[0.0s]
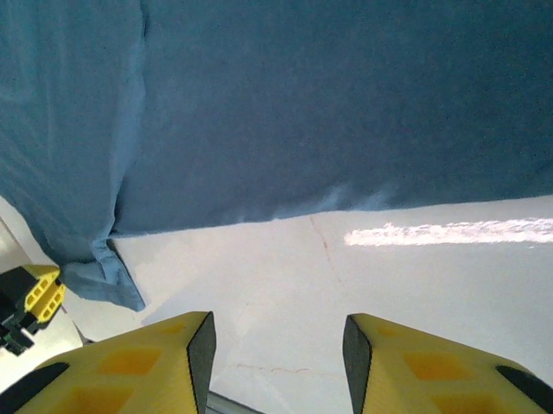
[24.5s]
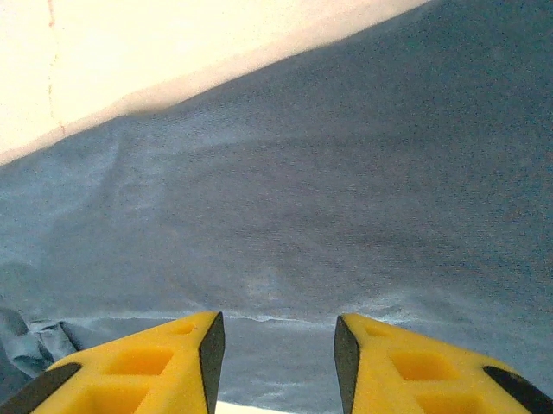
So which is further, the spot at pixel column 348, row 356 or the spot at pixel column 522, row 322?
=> spot at pixel column 522, row 322
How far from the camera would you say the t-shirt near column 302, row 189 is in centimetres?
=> 14.2
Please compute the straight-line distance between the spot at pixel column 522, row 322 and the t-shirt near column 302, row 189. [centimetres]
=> 10.4
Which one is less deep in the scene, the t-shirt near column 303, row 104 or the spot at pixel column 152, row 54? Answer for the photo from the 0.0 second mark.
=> t-shirt near column 303, row 104
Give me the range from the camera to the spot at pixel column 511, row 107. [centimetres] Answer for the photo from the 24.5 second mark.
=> 10.0
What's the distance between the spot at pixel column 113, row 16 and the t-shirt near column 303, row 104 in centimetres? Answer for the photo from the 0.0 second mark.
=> 12.8
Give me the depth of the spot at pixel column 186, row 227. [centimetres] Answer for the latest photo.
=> 18.1
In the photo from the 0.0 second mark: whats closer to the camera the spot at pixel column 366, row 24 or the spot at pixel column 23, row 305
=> spot at pixel column 366, row 24
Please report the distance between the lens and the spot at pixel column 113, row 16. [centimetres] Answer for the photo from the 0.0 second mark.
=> 19.0
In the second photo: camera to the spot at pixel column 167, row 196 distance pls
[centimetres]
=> 17.3
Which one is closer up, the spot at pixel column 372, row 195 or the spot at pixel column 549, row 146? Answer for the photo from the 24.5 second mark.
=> spot at pixel column 549, row 146
